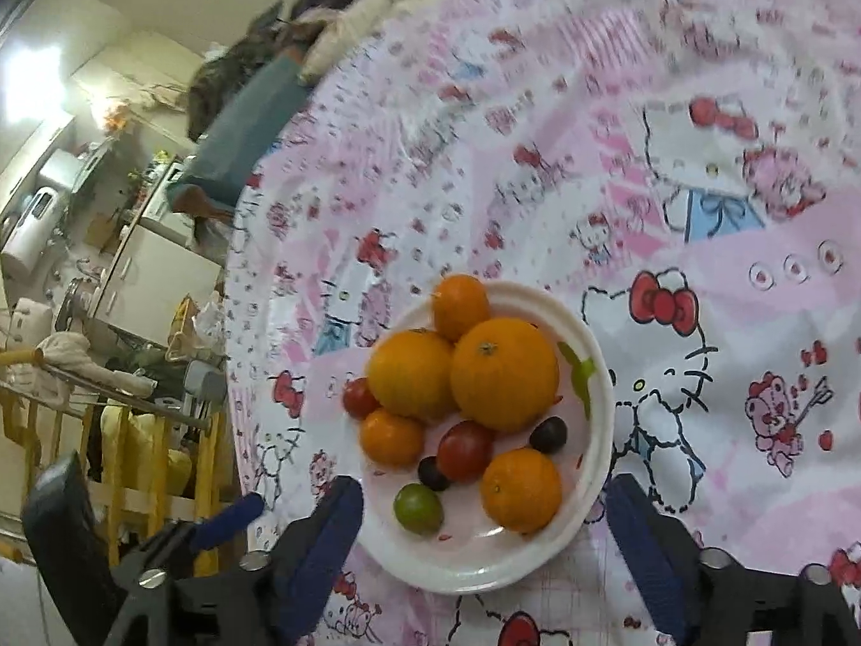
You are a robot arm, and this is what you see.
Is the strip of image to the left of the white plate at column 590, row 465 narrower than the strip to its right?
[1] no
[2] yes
[1]
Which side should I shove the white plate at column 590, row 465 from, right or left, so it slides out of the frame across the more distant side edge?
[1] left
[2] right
[2]
